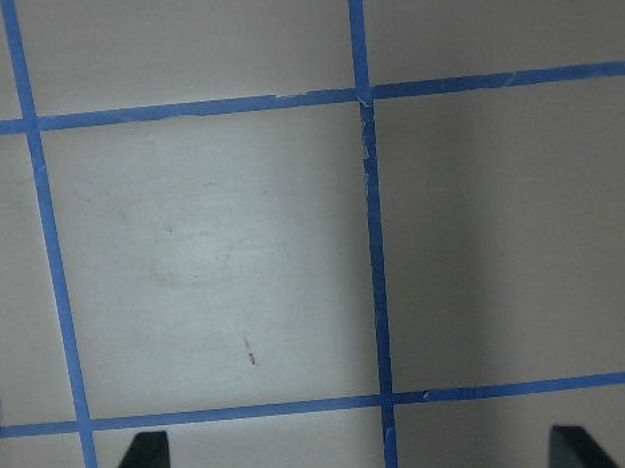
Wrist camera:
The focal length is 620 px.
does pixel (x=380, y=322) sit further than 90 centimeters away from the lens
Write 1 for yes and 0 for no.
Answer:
0
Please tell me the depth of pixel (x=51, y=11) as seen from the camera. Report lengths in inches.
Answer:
It's about 16.8 inches away.
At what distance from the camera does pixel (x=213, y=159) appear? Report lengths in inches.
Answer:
17.8 inches.
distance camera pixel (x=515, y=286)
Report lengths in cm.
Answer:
I'd estimate 47.8 centimeters.
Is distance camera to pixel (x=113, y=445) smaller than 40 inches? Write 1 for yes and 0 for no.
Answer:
1
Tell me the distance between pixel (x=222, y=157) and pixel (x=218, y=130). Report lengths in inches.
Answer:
Approximately 0.8 inches.
